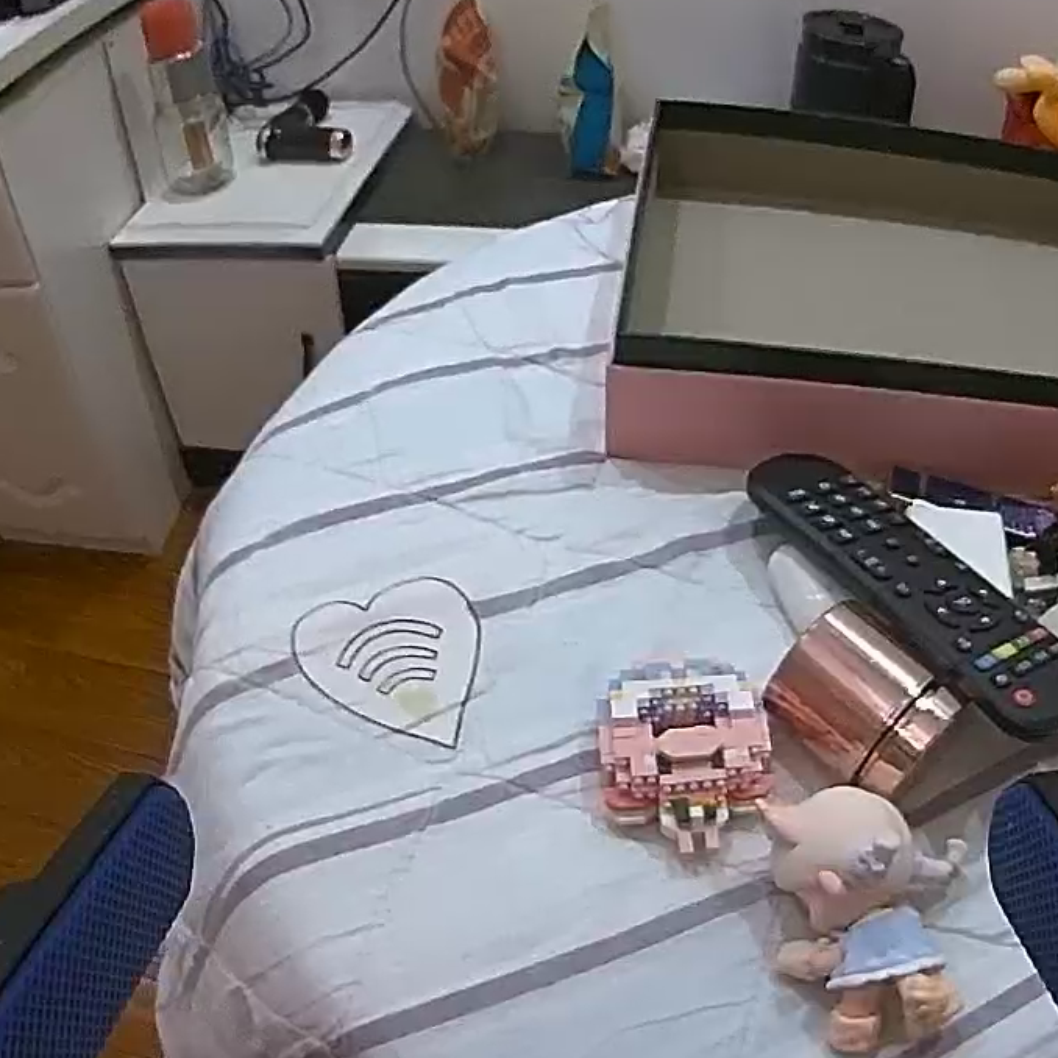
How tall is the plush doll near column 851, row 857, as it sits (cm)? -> It's 5 cm tall.
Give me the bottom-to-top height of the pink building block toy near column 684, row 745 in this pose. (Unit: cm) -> It stands 2 cm high.
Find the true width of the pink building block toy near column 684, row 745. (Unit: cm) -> I'd put it at 5 cm.
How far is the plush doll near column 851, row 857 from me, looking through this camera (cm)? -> Around 23 cm.
